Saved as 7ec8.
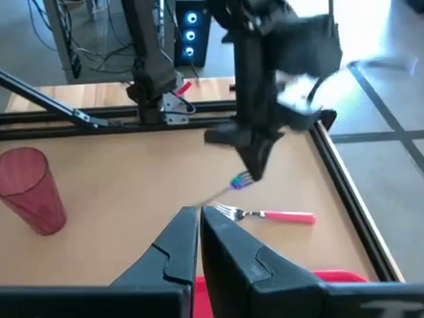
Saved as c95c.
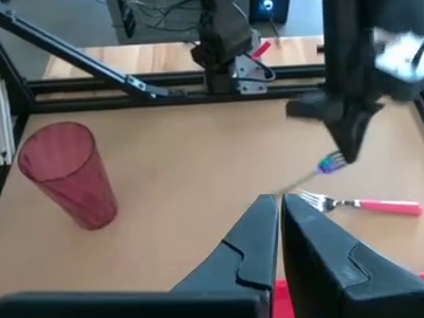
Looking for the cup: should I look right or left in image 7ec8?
Left.

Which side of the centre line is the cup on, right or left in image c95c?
Left.

